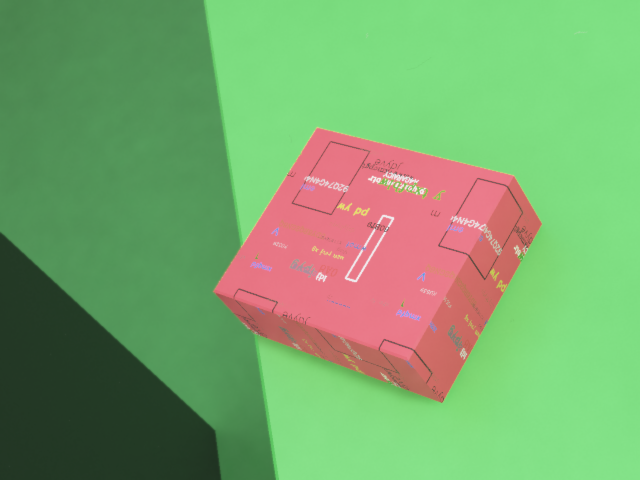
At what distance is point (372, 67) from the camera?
639 mm

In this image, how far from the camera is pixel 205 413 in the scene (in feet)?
5.017

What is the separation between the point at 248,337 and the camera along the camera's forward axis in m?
1.560

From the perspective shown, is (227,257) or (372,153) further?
(227,257)

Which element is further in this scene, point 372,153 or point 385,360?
point 372,153

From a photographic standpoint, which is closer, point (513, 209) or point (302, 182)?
point (513, 209)

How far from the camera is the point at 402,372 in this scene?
0.521 m

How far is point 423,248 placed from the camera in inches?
20.80

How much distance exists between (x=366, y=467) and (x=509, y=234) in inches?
3.87

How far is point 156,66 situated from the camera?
1.874 m

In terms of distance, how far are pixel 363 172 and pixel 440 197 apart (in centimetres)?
3.7

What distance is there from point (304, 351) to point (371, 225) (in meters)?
0.059

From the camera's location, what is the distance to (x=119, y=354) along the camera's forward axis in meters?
1.364

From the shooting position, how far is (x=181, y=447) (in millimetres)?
1412

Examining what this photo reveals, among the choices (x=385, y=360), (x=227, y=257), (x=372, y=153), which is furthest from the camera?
(x=227, y=257)

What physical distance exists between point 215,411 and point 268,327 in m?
0.974

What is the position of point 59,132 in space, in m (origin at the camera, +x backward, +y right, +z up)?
(-1.886, -0.332, 0.137)

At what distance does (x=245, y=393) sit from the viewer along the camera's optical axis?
59.86 inches

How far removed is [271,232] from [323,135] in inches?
1.81

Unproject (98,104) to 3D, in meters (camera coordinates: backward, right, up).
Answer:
(-1.883, -0.281, 0.172)

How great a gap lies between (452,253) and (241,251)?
0.292 ft

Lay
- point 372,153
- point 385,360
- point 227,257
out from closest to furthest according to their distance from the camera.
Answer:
point 385,360, point 372,153, point 227,257

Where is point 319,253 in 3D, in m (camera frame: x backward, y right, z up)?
(-0.549, 0.000, -0.005)
